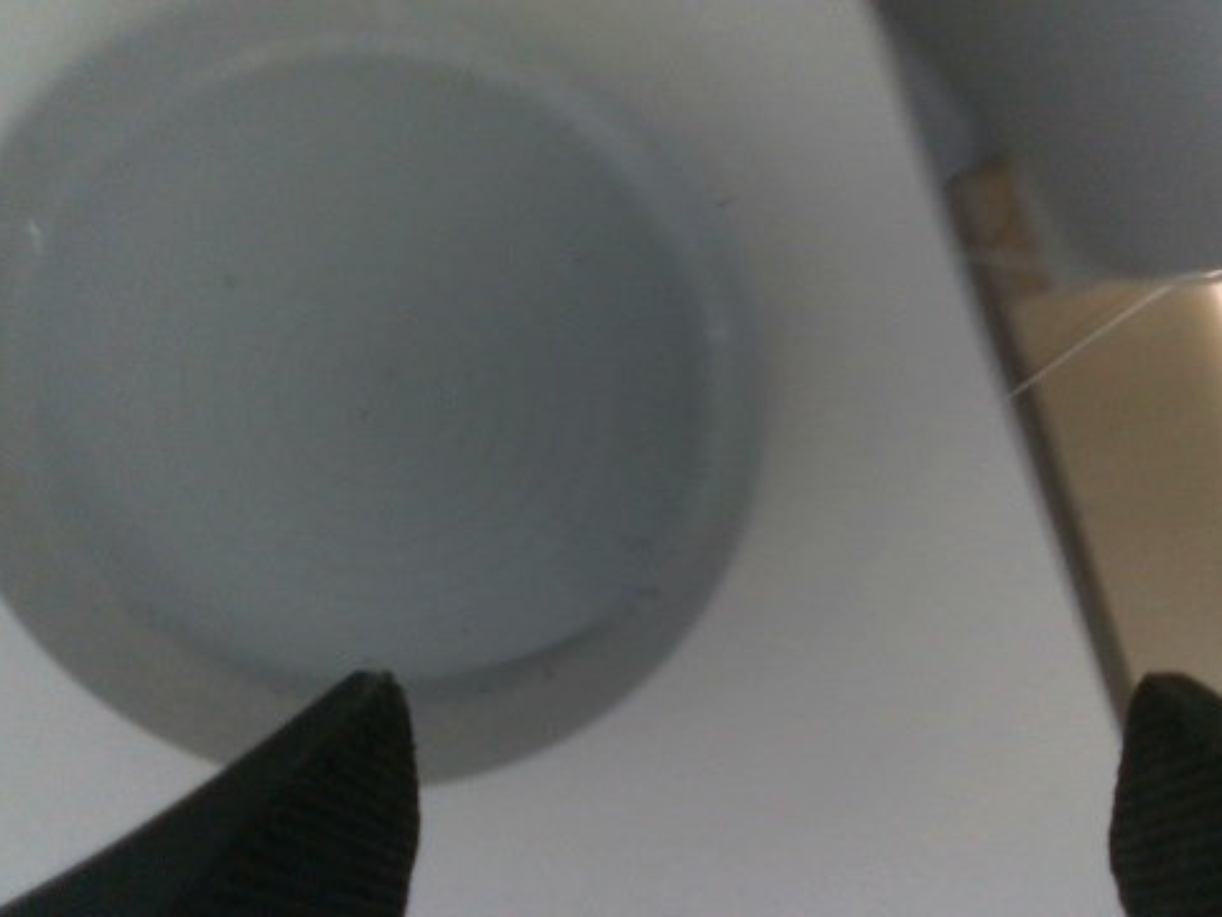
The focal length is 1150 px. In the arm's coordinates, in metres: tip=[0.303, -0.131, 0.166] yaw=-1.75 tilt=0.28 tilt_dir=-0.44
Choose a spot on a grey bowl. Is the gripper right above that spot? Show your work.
Grey bowl: at (337, 383)
Where the gripper would land: (681, 547)
Gap right in the image ≈ -0.080 m
Gap up in the image ≈ 0.039 m
Image right, in the arm's axes = (cos(yaw), sin(yaw)) = (cos(-1.75), sin(-1.75)) = (-0.178, -0.984)
Image up, in the arm's axes = (-sin(yaw), cos(yaw)) = (0.984, -0.178)
Move = gap right · image right + gap up · image up = -0.080 · (-0.178, -0.984) + 0.039 · (0.984, -0.178) = (0.053, 0.072) m
Target = tip + move = (0.303, -0.131) + (0.053, 0.072) = (0.356, -0.059) m
Length of the move = √(0.053² + 0.072²) = 0.089 m
Lined up (within 0.02 m)? 0.089 ≥ 0.02, so no
